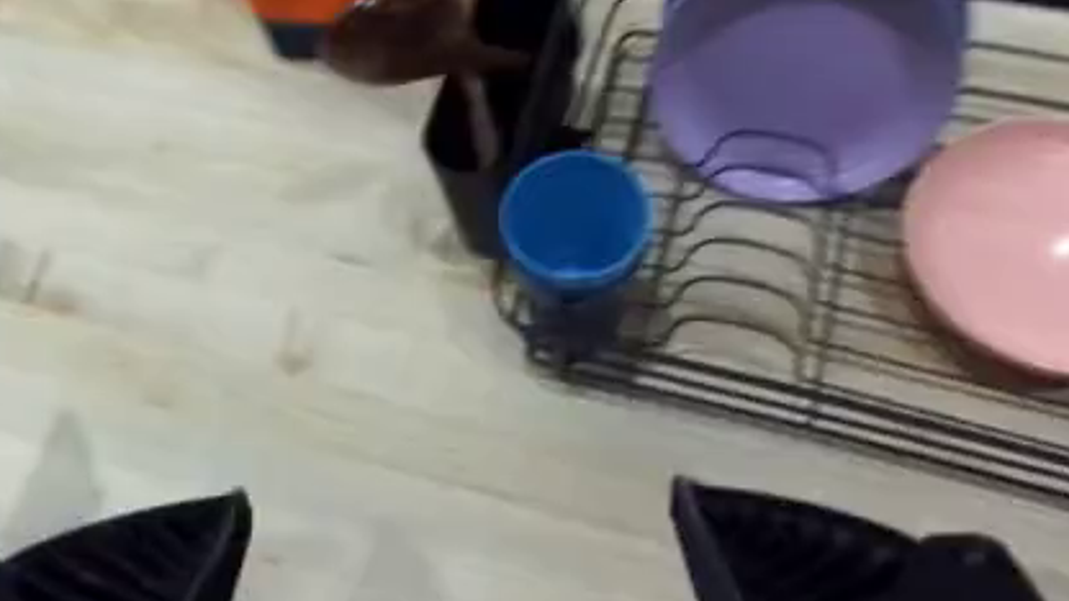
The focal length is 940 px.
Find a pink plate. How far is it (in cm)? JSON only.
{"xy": [1067, 245], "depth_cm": 57.2}
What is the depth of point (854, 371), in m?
0.581
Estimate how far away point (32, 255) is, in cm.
66.9
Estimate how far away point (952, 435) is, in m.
0.548
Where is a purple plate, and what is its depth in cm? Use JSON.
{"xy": [805, 62], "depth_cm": 56.2}
